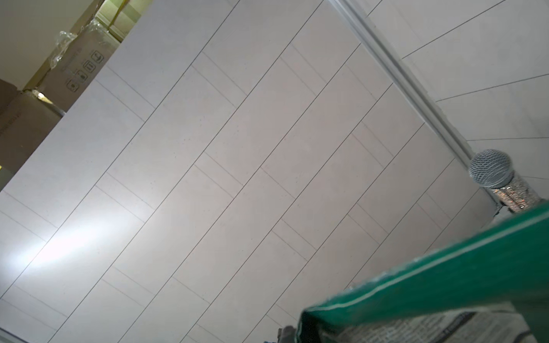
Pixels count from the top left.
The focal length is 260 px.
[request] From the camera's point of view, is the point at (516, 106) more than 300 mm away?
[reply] Yes.
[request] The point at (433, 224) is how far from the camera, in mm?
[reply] Measured from the camera, the point at (433, 224) is 685 mm away.
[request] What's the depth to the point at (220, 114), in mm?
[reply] In camera coordinates, the point at (220, 114) has a depth of 627 mm.
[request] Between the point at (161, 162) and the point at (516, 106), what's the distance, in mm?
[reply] Straight-line distance, the point at (161, 162) to the point at (516, 106): 733 mm.
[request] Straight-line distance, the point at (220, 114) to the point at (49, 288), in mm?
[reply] The distance separating the point at (220, 114) and the point at (49, 288) is roughly 540 mm.
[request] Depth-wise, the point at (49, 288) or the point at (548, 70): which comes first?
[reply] For the point at (49, 288) versus the point at (548, 70), closer to the camera is the point at (548, 70).
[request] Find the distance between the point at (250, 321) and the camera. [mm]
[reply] The camera sees the point at (250, 321) at a depth of 687 mm.
